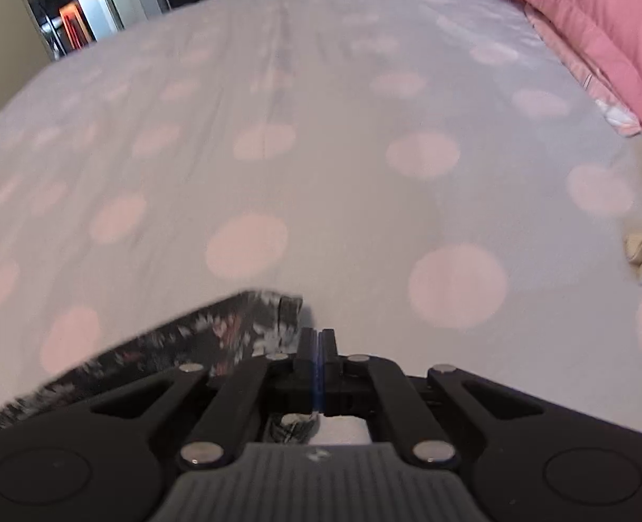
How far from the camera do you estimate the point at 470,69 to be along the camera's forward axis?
438mm

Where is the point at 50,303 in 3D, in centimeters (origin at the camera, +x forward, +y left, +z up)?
(32.4, 26.8, -4.5)

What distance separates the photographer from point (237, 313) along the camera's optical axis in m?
0.262

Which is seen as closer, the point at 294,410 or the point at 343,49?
the point at 294,410

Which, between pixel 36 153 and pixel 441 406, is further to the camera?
pixel 36 153

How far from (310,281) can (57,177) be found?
17.10 inches

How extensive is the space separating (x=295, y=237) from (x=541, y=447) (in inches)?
10.84

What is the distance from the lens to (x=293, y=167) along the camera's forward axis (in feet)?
1.220

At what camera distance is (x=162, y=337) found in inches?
9.81

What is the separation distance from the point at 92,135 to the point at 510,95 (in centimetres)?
59.5

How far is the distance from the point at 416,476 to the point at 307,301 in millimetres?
229

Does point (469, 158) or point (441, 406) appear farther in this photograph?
point (469, 158)

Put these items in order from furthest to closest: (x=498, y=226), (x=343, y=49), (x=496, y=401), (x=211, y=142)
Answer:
(x=343, y=49) > (x=211, y=142) > (x=498, y=226) > (x=496, y=401)

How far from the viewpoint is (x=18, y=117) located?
74.4 centimetres

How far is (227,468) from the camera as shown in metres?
0.053

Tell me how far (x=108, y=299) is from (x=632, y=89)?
2.006 ft

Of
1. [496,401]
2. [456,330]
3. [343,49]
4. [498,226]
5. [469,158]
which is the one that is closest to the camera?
[496,401]

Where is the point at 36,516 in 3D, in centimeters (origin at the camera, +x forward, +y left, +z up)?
(3.5, 3.9, -3.6)

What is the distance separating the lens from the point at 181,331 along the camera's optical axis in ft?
0.834

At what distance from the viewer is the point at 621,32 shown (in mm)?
337

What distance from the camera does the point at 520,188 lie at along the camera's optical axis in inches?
12.07

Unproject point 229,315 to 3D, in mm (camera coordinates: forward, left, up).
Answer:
(261, 62, -37)

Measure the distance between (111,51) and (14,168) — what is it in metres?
0.504
